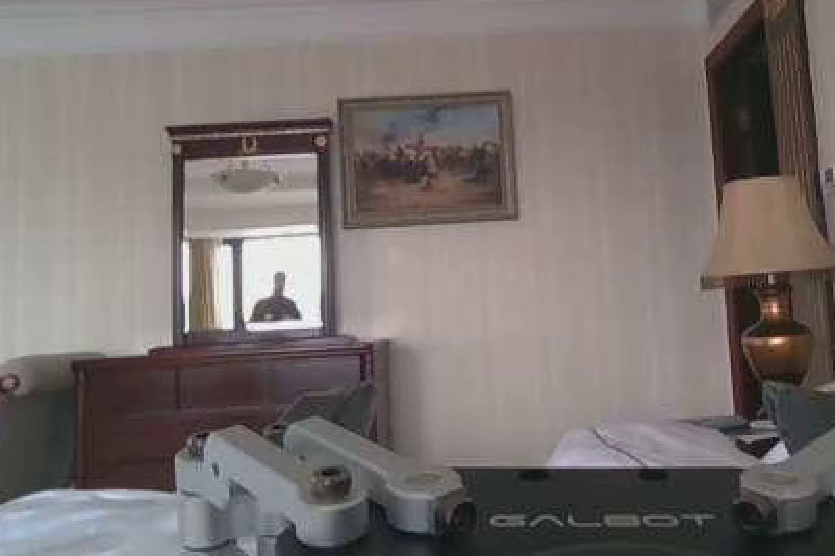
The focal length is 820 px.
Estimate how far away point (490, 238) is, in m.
3.770
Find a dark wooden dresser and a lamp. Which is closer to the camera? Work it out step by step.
Dark wooden dresser: at (138, 402), depth ≈ 312.2 cm
Lamp: at (767, 240), depth ≈ 240.1 cm
Depths: 240.1 < 312.2
Closer: lamp
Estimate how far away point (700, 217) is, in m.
3.836
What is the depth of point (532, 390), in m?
3.688
